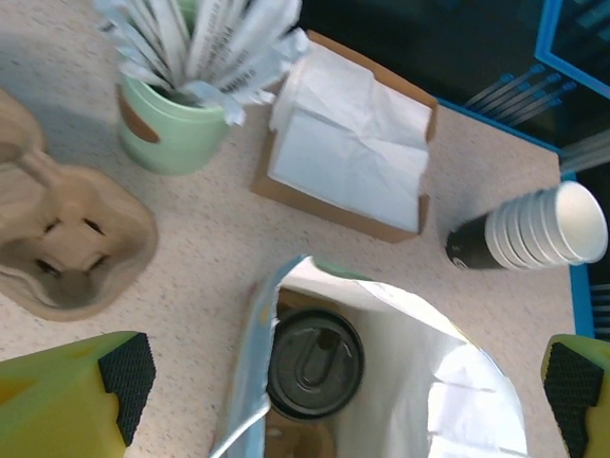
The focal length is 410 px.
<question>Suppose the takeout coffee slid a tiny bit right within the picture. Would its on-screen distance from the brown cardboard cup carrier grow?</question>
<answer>yes</answer>
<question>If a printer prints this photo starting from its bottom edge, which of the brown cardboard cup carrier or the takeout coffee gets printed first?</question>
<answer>the takeout coffee</answer>
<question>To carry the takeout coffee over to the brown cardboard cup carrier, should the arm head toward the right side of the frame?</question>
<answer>no</answer>
